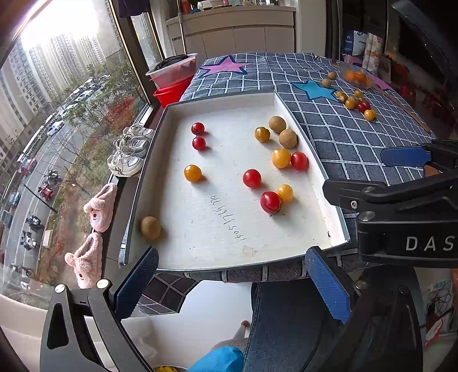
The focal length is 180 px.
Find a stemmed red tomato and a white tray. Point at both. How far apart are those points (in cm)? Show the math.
Stemmed red tomato: at (270, 202), depth ≈ 17.1 cm
White tray: at (217, 246), depth ≈ 17.1 cm
Difference across the image ≈ 6.8 cm
Depth difference = 17.1 - 17.1 = 0.0 cm
Distance = √(difference across the image² + depth difference²) = √(6.8² + 0.0²) = 6.8 cm
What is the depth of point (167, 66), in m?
0.869
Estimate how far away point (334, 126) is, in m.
0.257
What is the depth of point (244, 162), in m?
0.226
